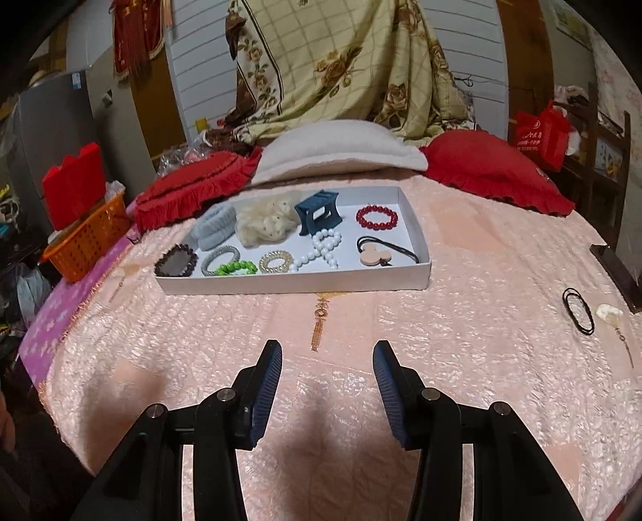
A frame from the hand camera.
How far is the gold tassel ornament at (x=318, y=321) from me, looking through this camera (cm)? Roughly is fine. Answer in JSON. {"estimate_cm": 23}
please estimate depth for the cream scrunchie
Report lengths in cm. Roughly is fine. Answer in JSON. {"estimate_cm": 33}
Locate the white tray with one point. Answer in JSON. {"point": [305, 283]}
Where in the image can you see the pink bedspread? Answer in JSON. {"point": [462, 281]}
